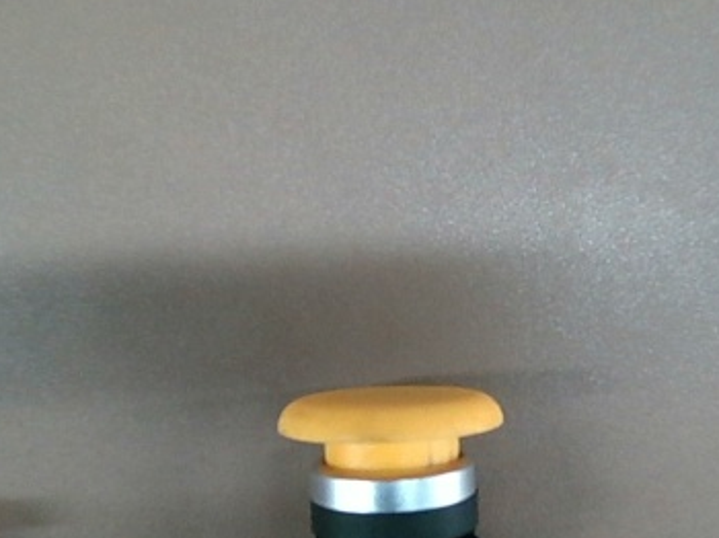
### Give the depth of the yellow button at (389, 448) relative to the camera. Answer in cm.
13.3

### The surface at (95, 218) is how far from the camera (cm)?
16.7

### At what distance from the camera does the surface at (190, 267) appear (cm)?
16.6

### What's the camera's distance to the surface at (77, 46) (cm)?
16.8

